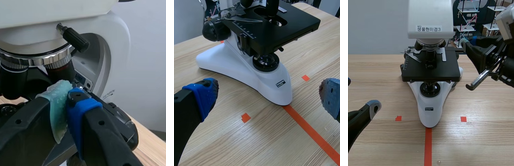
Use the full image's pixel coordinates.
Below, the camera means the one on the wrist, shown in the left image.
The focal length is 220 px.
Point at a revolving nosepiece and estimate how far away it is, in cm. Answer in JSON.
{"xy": [31, 55], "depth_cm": 15.7}
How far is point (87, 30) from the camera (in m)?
0.169
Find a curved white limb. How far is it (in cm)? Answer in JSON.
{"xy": [118, 48], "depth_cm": 22.3}
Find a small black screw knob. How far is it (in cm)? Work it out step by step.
Position in the image: (72, 37)
Endpoints: (57, 25), (86, 49)
Span in the image = sqrt((86 - 57)^2 + (49 - 25)^2) = 38 px
Actual span ≈ 2.5 cm
Depth = focal length * actual span / span in the image = 220 * 2.5 / 38 = 14.5 cm
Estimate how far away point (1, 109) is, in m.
0.189
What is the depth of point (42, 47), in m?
0.152
